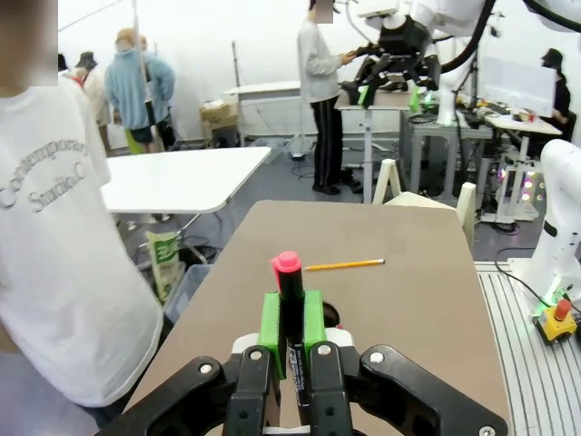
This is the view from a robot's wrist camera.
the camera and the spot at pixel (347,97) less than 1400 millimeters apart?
No
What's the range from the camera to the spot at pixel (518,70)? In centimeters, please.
173.3 centimeters
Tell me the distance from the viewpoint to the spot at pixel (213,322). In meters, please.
0.603 meters
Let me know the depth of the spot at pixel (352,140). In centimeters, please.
402.7 centimeters
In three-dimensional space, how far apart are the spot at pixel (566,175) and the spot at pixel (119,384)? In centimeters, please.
107.0 centimeters
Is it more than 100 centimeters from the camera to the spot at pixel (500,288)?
No
